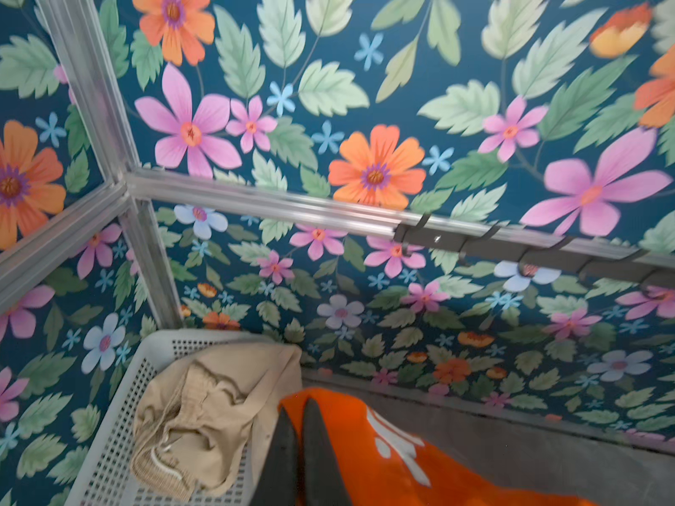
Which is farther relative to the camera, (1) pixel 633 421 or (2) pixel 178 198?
(1) pixel 633 421

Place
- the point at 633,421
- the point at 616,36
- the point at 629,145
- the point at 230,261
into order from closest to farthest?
1. the point at 616,36
2. the point at 629,145
3. the point at 230,261
4. the point at 633,421

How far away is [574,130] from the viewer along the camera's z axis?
33.2 centimetres

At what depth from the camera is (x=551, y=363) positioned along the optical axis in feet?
1.90

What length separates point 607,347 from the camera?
54.5cm

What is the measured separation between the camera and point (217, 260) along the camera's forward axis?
18.99 inches

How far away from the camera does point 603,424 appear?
26.78 inches

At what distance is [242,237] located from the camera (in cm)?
44.8

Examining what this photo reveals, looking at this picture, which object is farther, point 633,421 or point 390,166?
point 633,421

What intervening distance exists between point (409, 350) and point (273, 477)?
22.49 inches

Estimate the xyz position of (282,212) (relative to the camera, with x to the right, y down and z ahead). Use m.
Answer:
(-0.079, -0.053, 0.387)

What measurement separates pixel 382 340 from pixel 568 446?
42.4 centimetres

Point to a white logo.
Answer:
[396,442]

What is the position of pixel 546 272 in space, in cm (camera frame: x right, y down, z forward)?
(30.4, 2.8, 45.8)

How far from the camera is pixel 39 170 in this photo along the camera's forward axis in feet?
0.89

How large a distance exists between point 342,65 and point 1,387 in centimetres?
49.5

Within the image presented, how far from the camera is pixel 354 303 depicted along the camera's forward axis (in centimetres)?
52.5

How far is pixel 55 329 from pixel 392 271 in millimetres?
483
